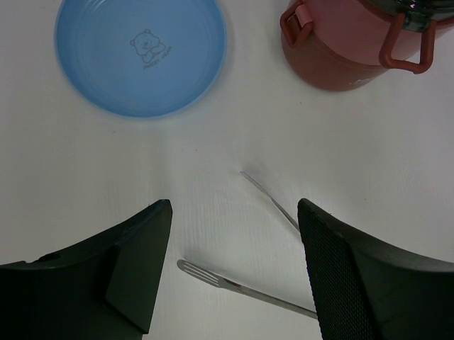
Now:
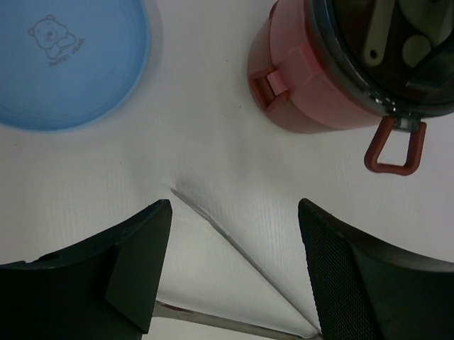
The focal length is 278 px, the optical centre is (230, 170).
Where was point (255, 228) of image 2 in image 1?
hidden
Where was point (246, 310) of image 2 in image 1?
[306, 296]
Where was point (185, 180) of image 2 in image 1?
[251, 166]
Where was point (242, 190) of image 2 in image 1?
[303, 178]
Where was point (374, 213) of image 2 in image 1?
[434, 207]
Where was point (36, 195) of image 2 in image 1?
[125, 174]
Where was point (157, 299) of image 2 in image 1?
[223, 277]
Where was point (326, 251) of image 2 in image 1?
on the gripper
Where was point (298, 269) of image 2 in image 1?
hidden
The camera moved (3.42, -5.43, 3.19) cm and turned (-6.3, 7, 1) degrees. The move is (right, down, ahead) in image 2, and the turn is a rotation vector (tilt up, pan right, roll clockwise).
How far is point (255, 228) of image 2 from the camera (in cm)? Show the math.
Match in image 1: hidden, so can't triangulate
Estimated depth ~ 33.5 cm
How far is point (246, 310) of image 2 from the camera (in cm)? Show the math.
Match in image 1: (306, 296)
Lens distortion: small
With the camera's turn undone = (306, 296) rotated by (6.3, -7, -1) degrees = (270, 257)
Disparity in y = 257 - 310 = -53 px
Pixels from centre = 257 - 170 = 87 px
Depth = (focal length * move down - pixels from centre * move ahead) / disparity = (278 * (-5.43) - 87 * 3.19) / (-53) = (-1509.54 - 277.53) / (-53) = -1787.07 / (-53) = 33.7 cm
